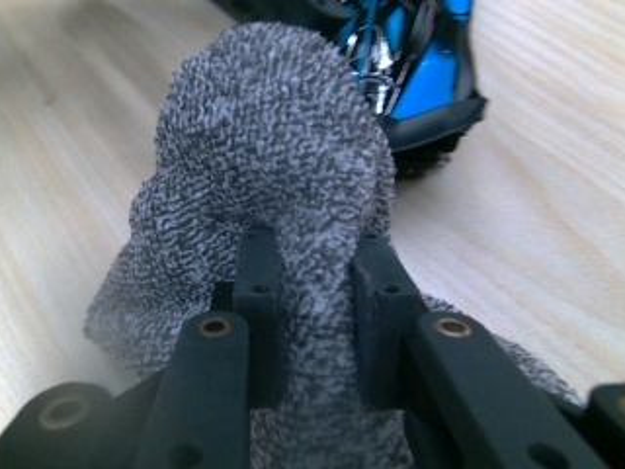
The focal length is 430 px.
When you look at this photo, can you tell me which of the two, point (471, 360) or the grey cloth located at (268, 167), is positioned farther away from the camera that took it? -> That's the grey cloth located at (268, 167).
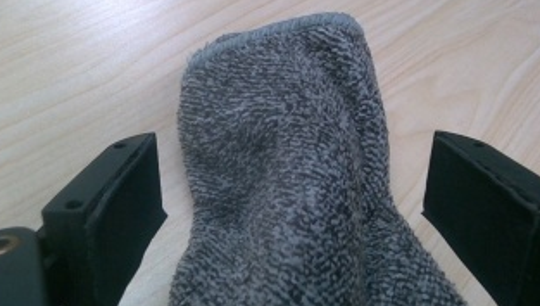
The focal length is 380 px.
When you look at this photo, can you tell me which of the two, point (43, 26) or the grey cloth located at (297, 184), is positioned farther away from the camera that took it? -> That's point (43, 26).
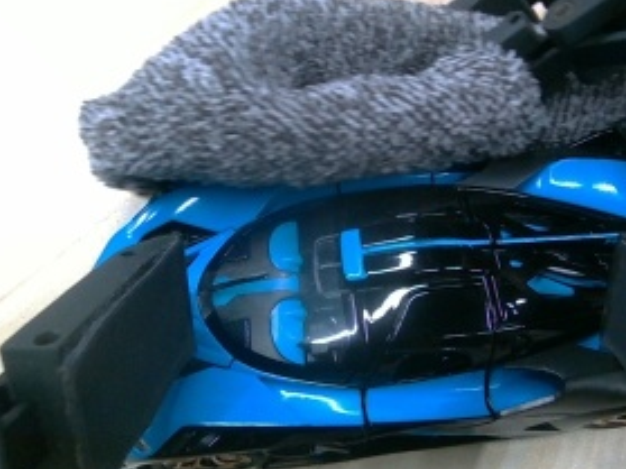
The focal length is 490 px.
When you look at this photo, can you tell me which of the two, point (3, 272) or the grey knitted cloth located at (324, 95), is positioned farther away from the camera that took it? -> That's point (3, 272).
